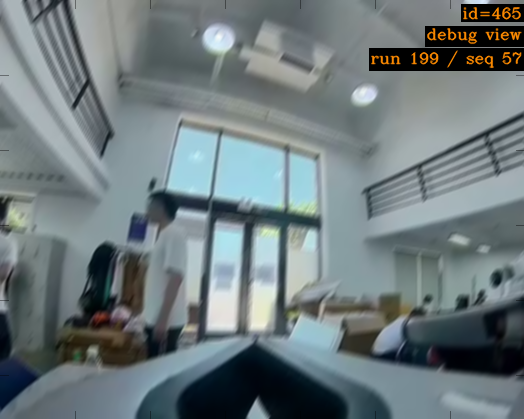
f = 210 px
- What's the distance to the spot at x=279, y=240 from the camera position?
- 4.30 metres
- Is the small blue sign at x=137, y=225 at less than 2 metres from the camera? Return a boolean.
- False
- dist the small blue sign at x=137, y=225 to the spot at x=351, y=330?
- 3.49 metres
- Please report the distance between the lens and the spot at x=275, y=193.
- 4.58 metres
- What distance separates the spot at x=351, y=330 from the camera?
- 2.17 metres
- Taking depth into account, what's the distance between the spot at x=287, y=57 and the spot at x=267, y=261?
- 3.65 metres
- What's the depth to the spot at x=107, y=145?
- 3.29 metres
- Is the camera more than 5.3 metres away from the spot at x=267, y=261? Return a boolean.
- False
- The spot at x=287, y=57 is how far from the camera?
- 3.03 metres
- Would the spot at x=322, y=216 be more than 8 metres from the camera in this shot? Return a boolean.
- False
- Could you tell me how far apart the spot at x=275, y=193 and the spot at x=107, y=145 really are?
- 3.49 metres
